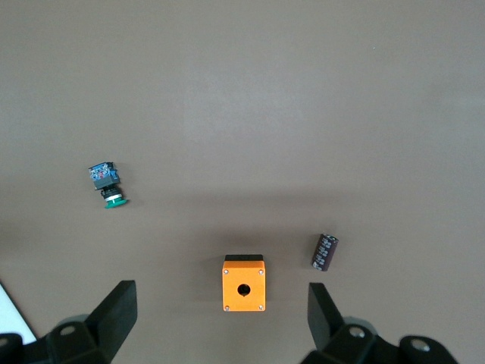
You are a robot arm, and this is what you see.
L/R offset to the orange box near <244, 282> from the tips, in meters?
Best guess: 0.014 meters right.
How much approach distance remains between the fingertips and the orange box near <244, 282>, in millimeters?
About 318 millimeters.
